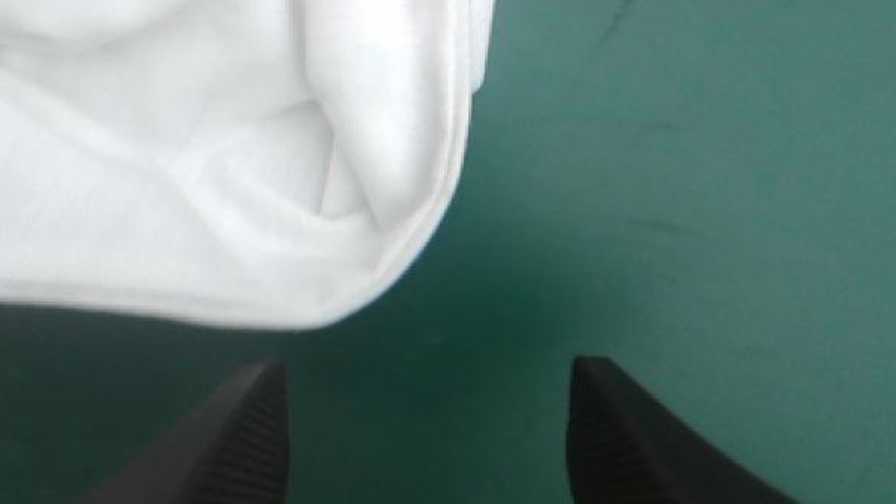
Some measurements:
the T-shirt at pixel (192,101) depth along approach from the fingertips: 57mm.
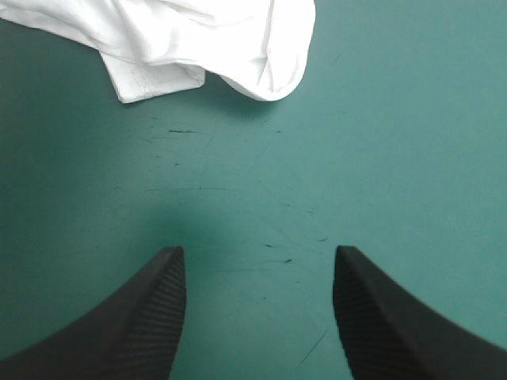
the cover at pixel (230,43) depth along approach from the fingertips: 224mm.
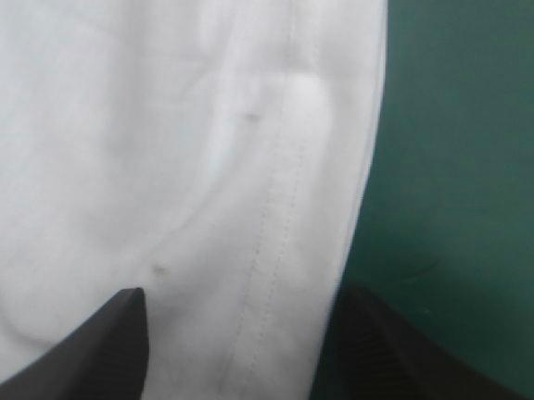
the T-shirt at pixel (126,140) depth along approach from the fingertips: 23mm.
